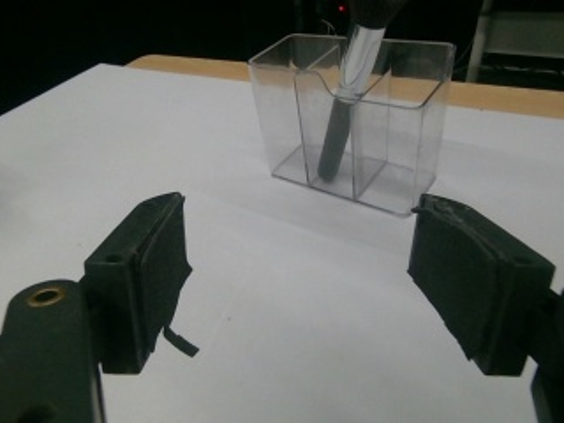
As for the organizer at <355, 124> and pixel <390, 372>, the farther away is the organizer at <355, 124>.
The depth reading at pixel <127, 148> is 16 inches.
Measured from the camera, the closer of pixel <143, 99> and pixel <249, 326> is pixel <249, 326>.
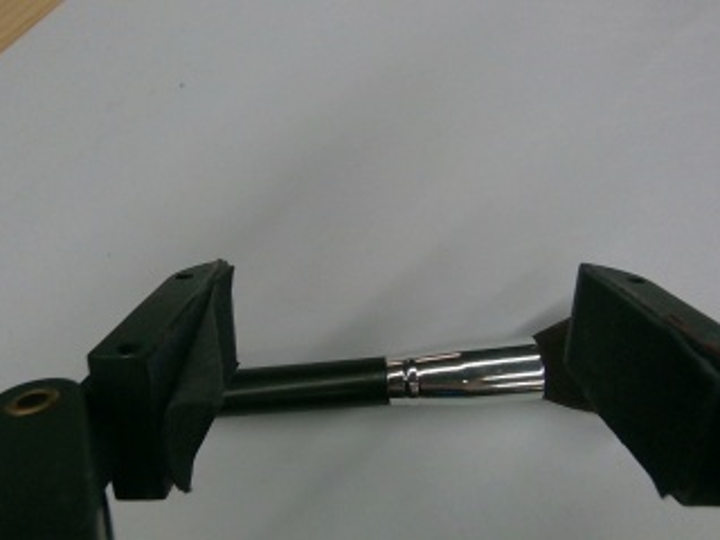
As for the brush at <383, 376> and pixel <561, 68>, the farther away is pixel <561, 68>.
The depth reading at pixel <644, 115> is 8 inches.
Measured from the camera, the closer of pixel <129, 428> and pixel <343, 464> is pixel <129, 428>.
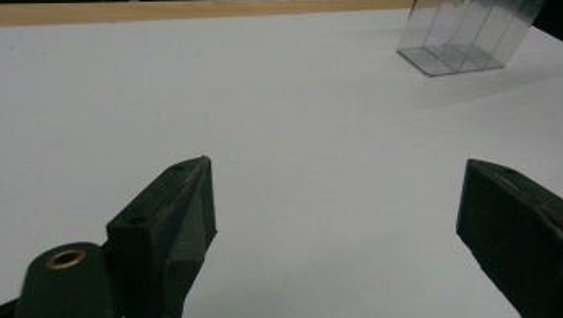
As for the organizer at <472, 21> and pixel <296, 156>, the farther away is the organizer at <472, 21>.
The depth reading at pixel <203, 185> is 3 inches.
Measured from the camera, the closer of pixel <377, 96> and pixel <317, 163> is pixel <317, 163>.
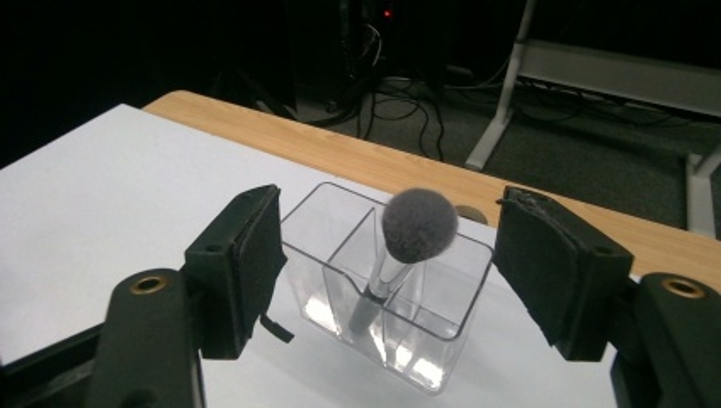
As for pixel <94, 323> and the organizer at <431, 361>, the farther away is pixel <94, 323>.
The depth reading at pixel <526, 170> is 58 inches.
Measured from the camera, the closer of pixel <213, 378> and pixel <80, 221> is pixel <213, 378>.
